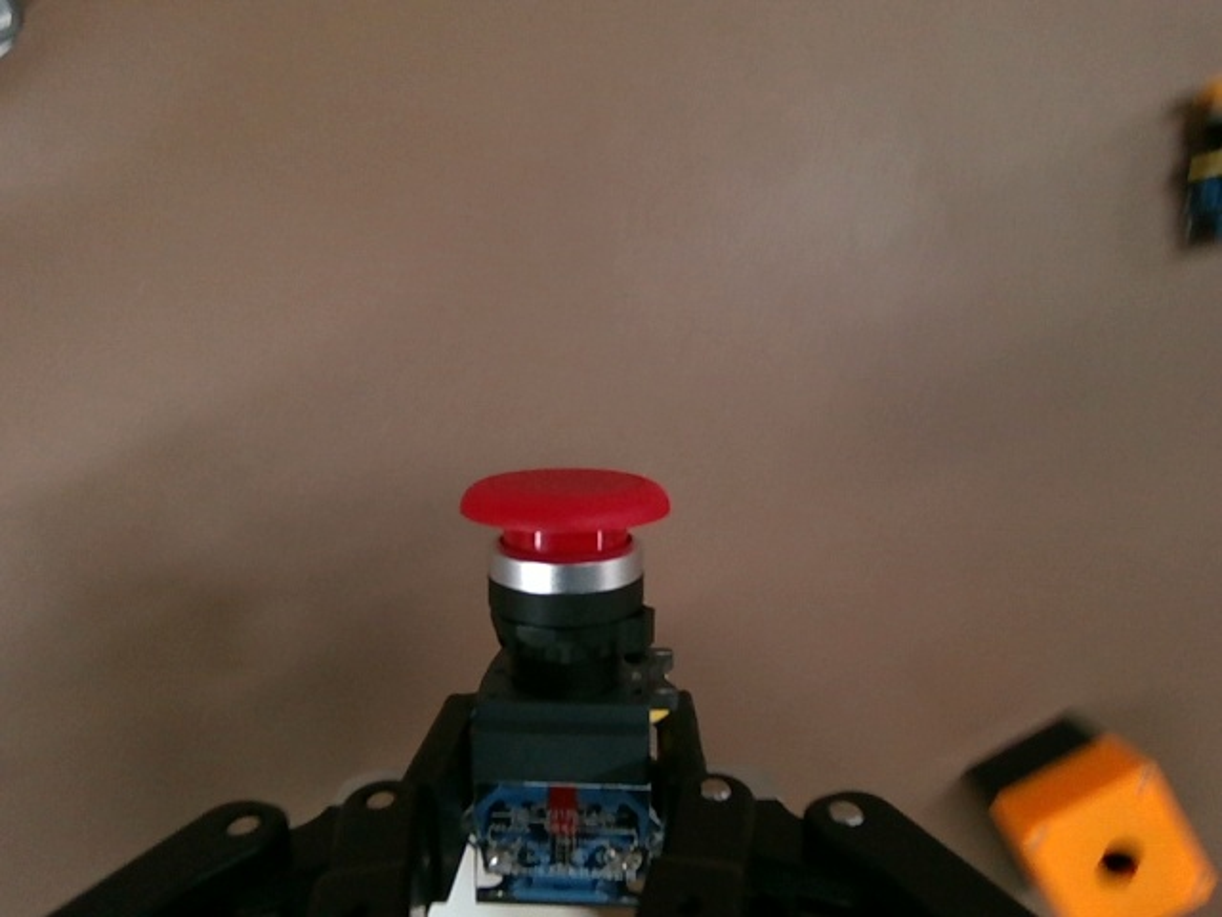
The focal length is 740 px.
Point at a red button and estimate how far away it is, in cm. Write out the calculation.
Pixel: (554, 514)
Endpoints: (466, 515), (663, 515)
Size in the image = 663 - 466 = 197 px
Real size ≈ 3.7 cm
Depth = focal length * real size / size in the image = 740 * 3.7 / 197 = 13.9 cm
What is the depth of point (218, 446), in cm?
40.0
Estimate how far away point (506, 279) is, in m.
0.394
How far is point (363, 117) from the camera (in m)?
0.382
